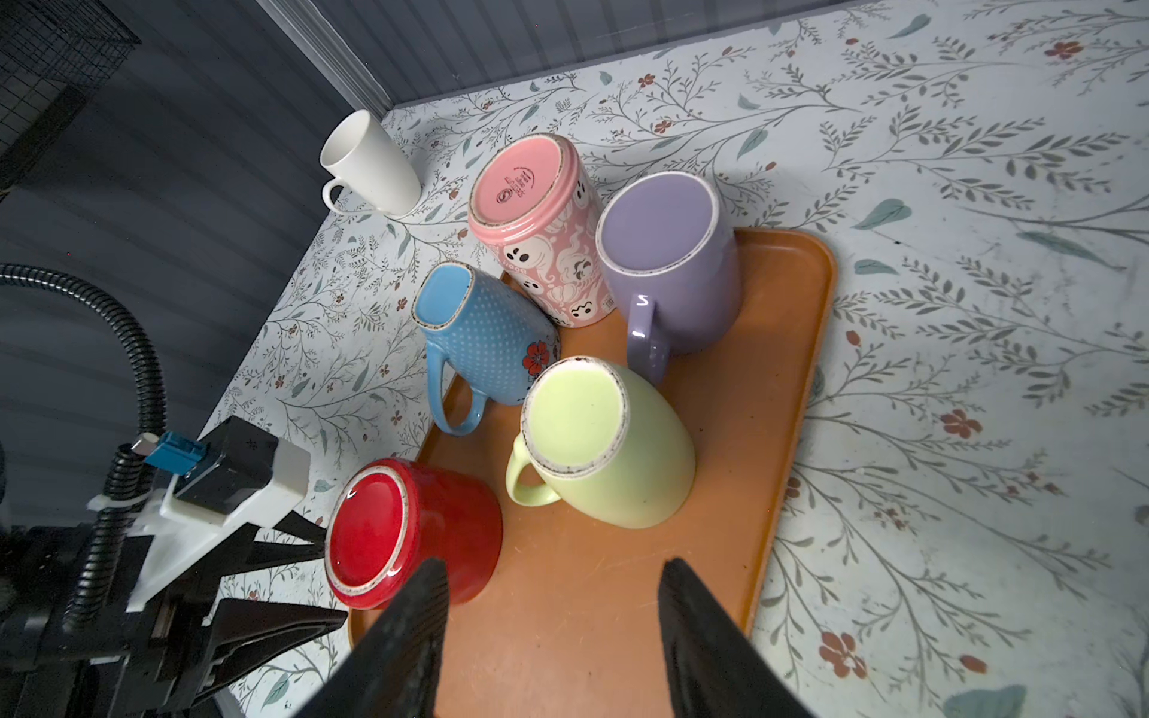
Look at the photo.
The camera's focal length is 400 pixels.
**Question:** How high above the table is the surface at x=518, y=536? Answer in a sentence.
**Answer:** Its height is 0 mm.

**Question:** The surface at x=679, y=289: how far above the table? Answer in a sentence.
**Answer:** It's 74 mm up.

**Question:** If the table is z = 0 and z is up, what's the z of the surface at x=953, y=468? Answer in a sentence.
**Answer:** It's 0 mm up.

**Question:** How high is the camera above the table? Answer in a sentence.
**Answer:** The camera is at 277 mm.

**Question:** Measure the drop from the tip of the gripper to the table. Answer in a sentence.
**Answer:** I'd estimate 182 mm.

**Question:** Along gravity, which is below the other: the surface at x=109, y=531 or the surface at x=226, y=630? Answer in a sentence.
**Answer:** It's the surface at x=226, y=630.

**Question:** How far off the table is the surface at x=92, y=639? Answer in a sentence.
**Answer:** It's 171 mm up.

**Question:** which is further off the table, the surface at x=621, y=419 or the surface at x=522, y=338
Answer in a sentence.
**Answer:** It's the surface at x=621, y=419.

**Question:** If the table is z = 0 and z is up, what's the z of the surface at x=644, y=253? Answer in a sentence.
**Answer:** It's 88 mm up.

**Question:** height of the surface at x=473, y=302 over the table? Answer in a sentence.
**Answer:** It's 102 mm up.

